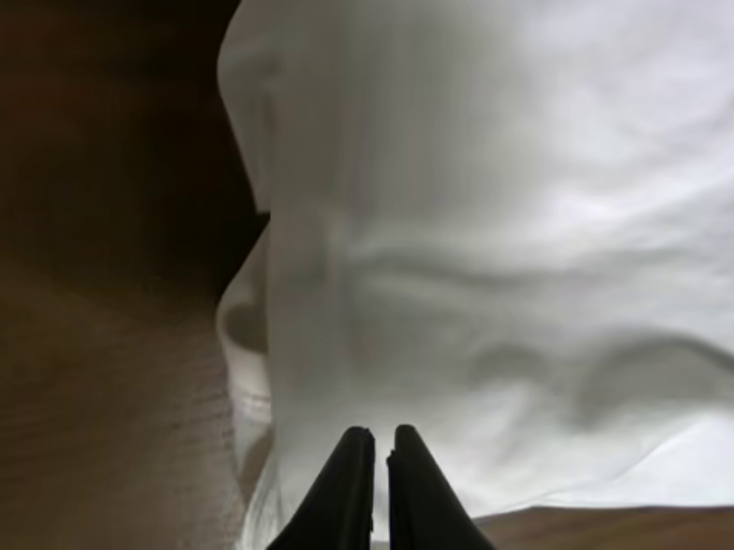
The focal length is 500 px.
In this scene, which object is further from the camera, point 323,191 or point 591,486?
point 591,486

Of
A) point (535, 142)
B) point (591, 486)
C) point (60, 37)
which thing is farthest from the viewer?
point (591, 486)

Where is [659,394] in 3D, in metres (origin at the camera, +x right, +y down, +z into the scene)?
(0.101, 0.041, 0.169)

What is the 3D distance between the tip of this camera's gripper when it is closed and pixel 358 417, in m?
0.06

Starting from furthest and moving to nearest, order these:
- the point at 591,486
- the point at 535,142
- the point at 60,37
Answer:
the point at 591,486
the point at 535,142
the point at 60,37

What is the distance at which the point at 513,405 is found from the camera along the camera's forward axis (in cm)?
15.9

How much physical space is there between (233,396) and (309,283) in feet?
0.13

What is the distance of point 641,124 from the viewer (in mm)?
153

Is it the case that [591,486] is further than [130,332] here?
Yes

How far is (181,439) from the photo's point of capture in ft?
0.47

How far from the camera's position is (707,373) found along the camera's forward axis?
0.17 m

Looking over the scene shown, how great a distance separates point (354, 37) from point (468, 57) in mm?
33

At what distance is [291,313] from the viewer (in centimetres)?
14.2

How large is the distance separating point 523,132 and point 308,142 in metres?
0.06

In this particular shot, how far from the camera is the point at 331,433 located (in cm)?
14.9

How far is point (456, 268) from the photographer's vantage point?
0.491ft

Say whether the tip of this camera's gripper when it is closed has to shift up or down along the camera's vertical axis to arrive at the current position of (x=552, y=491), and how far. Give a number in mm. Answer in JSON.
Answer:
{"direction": "down", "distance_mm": 40}

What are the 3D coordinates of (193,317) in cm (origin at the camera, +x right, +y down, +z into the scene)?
(-4.9, 1.2, 14.0)

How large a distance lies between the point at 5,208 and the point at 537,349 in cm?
15.6

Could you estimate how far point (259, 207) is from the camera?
13.8 cm

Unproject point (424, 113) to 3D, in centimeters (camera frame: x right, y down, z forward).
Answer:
(1.6, -4.5, 13.9)

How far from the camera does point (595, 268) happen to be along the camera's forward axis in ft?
0.53

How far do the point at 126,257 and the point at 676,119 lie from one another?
0.17 meters

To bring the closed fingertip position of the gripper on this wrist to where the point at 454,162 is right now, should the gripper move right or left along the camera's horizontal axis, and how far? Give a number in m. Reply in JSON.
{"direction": "right", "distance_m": 0.025}

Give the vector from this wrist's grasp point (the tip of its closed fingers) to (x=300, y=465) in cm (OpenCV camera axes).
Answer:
(-2.0, 2.3, 5.4)

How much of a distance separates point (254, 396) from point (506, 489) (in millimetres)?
89

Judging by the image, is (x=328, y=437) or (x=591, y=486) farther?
(x=591, y=486)
